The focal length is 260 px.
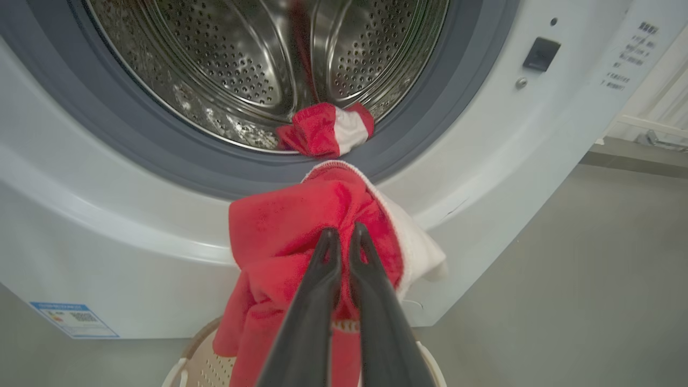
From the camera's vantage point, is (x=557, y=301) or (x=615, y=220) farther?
(x=615, y=220)

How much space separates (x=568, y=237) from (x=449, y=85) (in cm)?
92.5

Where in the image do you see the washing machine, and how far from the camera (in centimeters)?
(134, 253), 26.2 centimeters

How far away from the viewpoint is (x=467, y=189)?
274 mm

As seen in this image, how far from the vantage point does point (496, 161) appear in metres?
0.257

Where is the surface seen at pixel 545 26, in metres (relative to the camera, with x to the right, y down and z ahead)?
(0.151, -0.135, 0.185)

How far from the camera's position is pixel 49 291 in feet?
0.935

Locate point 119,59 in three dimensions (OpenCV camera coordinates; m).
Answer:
(-0.191, -0.127, 0.215)

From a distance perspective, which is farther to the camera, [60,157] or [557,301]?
[557,301]

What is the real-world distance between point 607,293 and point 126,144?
1.043 m

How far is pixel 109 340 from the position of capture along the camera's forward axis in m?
0.404

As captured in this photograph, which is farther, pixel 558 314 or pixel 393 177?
pixel 558 314

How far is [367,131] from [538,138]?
0.163m

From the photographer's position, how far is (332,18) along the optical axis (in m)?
0.454

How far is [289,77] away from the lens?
19.99 inches

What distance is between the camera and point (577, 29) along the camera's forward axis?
0.187 meters

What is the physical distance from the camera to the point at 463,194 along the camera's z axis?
0.277m

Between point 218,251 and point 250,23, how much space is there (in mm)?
406
